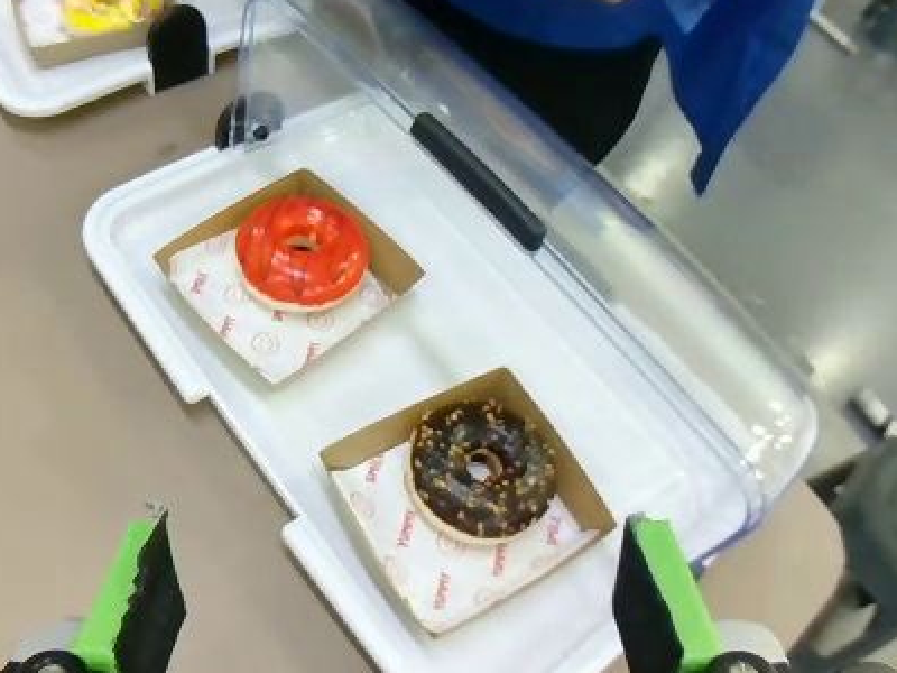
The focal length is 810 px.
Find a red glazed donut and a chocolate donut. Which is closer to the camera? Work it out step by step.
Red glazed donut: pixel (301, 250), depth ≈ 55.5 cm
Chocolate donut: pixel (465, 436), depth ≈ 49.5 cm
Comparison: 49.5 < 55.5
Closer: chocolate donut
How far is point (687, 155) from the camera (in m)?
2.170
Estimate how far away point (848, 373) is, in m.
1.826
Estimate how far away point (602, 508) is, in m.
0.482
